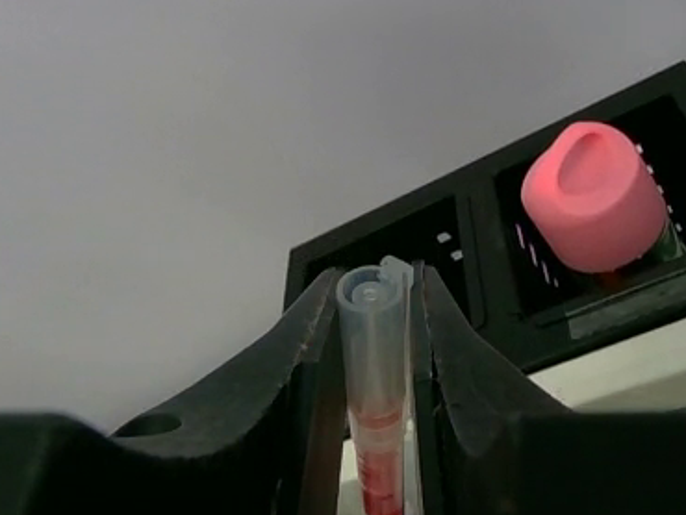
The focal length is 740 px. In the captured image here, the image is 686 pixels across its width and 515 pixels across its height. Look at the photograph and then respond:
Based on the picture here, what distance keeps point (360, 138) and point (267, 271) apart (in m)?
0.12

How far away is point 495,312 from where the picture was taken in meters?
0.25

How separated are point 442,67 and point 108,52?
0.601ft

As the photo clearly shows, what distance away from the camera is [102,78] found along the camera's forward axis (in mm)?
398

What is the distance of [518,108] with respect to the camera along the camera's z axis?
17.25 inches

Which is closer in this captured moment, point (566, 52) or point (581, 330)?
point (581, 330)

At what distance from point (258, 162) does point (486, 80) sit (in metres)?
0.14

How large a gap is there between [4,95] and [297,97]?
0.510 ft

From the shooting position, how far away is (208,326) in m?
0.52

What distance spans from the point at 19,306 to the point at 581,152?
0.39m

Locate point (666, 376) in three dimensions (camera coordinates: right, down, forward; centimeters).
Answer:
(9.0, 3.3, 20.0)

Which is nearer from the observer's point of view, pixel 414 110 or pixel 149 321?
pixel 414 110

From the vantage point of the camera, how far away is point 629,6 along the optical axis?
0.41 m

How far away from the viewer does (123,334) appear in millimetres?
513

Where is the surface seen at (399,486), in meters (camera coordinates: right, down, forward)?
(0.012, 0.046, 0.154)

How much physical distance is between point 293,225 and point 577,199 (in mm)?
265

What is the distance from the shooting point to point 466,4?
394 millimetres

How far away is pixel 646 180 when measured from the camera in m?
0.23

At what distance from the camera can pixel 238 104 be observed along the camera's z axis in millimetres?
417

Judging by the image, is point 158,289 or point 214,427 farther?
point 158,289

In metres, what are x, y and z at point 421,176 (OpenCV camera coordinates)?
(0.050, -0.051, 0.461)

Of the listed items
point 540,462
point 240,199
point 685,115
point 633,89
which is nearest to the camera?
point 540,462

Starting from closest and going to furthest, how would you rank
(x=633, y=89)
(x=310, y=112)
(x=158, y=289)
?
(x=633, y=89), (x=310, y=112), (x=158, y=289)
